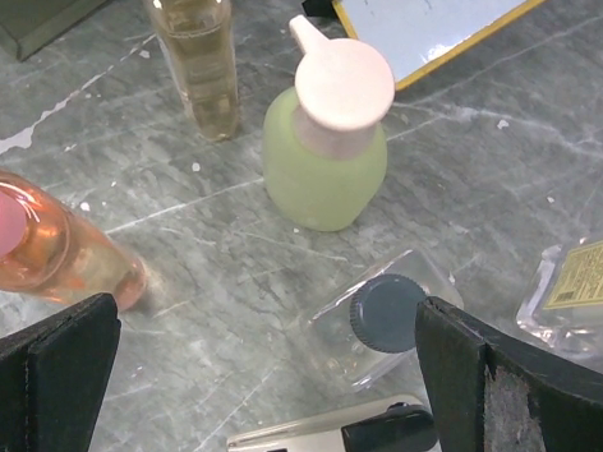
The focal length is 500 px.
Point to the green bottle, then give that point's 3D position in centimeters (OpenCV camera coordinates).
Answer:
(327, 146), at (1.3, -4.1, 26.1)

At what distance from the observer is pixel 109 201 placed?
404 millimetres

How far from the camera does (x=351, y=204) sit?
0.34 metres

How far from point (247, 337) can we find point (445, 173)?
215 millimetres

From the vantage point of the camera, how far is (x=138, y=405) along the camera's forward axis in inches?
14.66

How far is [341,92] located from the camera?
24.0 centimetres

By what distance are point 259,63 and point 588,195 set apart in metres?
0.30

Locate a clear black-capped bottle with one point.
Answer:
(385, 324)

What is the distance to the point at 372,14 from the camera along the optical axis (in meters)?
0.42

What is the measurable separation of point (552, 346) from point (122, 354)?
34.0 cm

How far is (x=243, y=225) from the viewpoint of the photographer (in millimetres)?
408

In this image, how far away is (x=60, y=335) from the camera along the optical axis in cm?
10.6

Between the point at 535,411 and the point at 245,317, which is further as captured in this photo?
the point at 245,317

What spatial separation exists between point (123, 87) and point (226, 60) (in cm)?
15.3

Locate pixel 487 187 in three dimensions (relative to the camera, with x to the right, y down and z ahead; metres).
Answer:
(0.157, -0.033, 0.432)

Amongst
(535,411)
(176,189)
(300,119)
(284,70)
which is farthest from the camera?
(284,70)

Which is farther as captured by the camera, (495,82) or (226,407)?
(495,82)

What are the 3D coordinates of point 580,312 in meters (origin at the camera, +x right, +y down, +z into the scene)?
(0.179, 0.055, 0.323)

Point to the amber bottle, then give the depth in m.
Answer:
[193,44], 0.289 m

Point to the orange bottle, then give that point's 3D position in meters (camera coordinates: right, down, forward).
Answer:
[33,240], at (-0.121, 0.007, 0.222)

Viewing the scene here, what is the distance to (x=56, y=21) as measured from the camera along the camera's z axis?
427 mm
